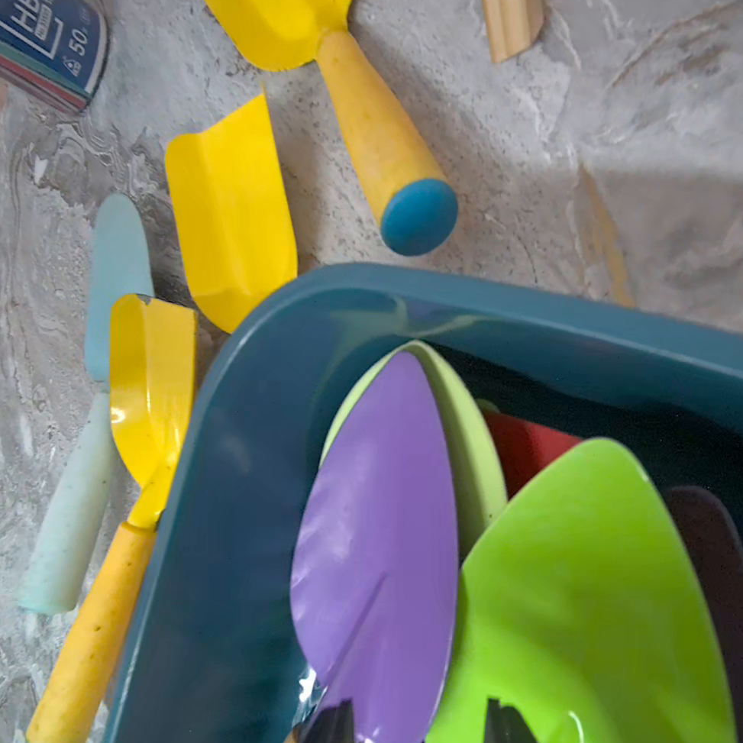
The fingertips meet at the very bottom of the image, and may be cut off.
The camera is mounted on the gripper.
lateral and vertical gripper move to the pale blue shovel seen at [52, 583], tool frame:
left by 18 centimeters / down by 8 centimeters
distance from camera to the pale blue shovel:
25 centimeters
